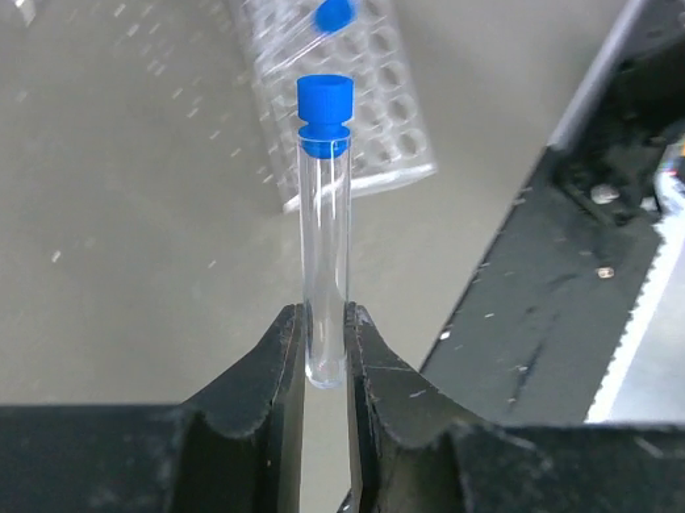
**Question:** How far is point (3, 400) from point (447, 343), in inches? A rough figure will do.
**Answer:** 9 inches

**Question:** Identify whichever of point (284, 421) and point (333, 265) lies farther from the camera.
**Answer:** Point (333, 265)

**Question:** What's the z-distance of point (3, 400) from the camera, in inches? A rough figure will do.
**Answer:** 9 inches

